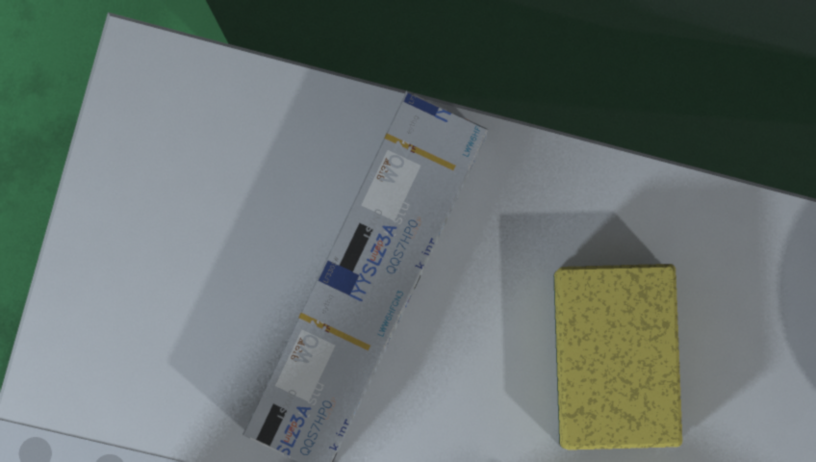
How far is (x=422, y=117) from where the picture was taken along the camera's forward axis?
100.5 cm

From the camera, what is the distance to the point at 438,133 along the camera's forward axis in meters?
1.004

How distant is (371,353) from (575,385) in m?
0.104

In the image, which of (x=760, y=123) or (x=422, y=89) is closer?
(x=760, y=123)

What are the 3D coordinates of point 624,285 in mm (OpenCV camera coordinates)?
(110, 28, 1005)

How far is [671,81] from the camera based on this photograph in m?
1.271

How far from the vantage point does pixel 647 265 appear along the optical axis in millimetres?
1008

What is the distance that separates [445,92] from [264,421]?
2.010 feet

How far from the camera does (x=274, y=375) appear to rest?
99.4 centimetres

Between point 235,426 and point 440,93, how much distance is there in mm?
592

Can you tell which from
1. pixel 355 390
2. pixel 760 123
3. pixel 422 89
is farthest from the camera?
pixel 422 89

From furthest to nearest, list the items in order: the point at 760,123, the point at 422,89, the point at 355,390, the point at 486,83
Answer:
the point at 422,89 > the point at 486,83 > the point at 760,123 > the point at 355,390

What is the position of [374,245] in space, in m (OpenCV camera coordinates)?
(-0.017, 0.008, 0.999)

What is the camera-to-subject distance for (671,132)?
146.3cm

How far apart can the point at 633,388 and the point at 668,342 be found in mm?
29

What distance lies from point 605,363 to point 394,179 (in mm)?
142

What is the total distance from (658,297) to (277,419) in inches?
7.95

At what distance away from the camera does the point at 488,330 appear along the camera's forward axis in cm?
103.5

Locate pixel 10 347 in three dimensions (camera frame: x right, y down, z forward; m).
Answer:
(-0.376, 0.111, 1.874)

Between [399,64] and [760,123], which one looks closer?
[760,123]

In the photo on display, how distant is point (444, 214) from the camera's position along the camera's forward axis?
100.0cm

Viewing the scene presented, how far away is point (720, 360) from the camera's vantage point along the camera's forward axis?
1033 millimetres
